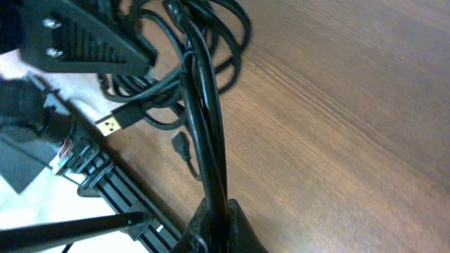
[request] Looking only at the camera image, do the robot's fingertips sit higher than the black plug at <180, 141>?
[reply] No.
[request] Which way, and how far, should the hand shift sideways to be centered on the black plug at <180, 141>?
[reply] Roughly 8.2 cm to the left for the black plug at <180, 141>.
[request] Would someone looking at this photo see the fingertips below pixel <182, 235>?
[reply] No.
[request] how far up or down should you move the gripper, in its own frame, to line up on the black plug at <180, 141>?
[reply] The up/down move of the end effector in its own frame that lines it up with the black plug at <180, 141> is 13.3 cm down.
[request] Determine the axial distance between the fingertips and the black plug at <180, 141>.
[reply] The black plug at <180, 141> is 30.6 cm ahead.
